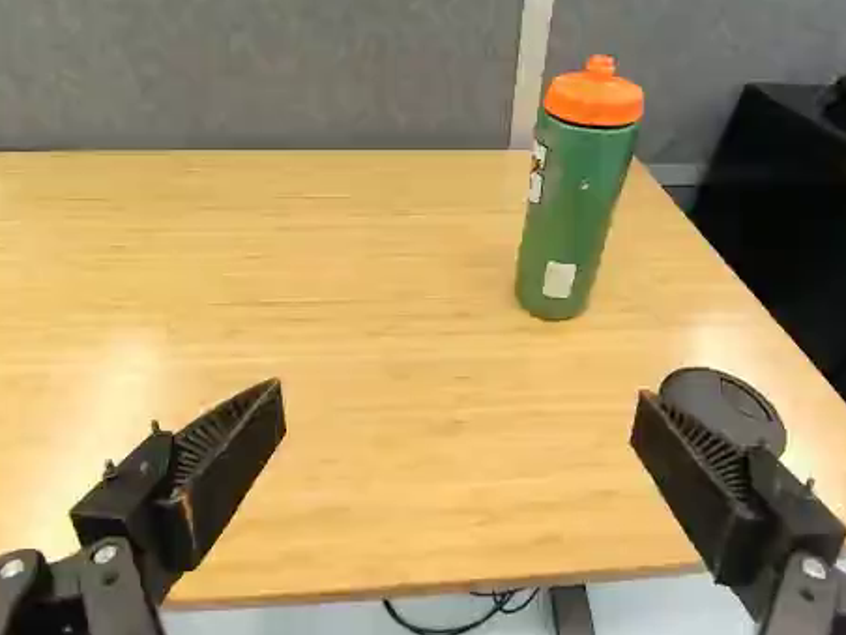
**Question:** How long does the green bottle measure from end to end? I need it in inches.
**Answer:** 8.3 in

**Question:** Does the green bottle fit in 4 in of space side to side? Return a boolean.
**Answer:** True

